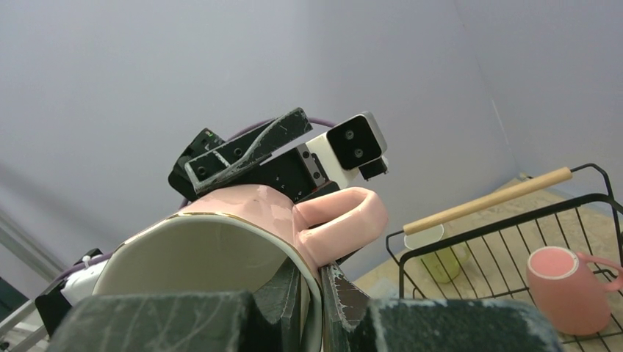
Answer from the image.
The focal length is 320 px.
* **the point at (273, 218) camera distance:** 12.9 cm
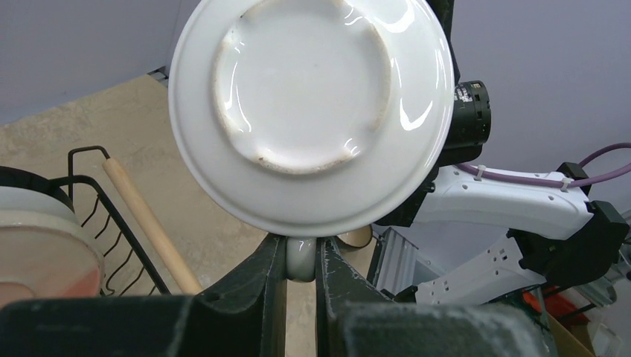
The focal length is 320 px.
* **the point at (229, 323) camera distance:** 4.3 cm
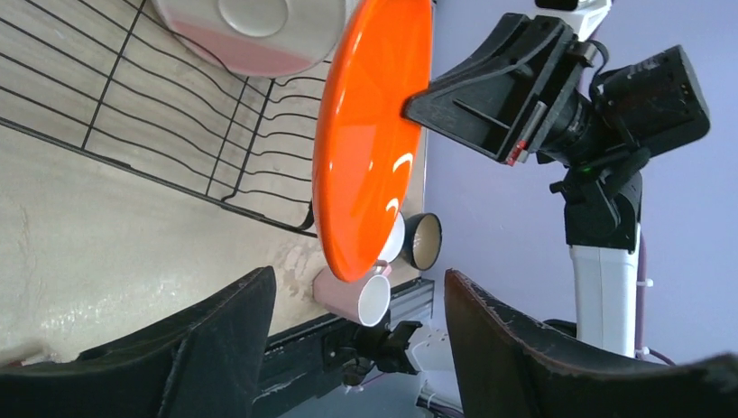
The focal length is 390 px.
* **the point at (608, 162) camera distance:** 32.5 cm
